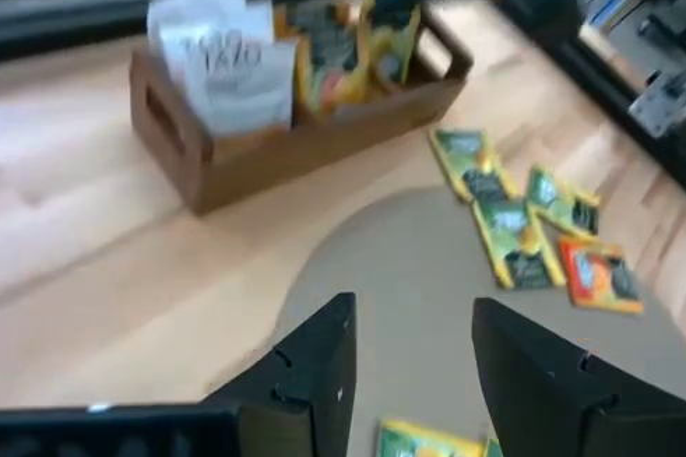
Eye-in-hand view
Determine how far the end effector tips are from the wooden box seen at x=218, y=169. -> approx. 17.8 centimeters
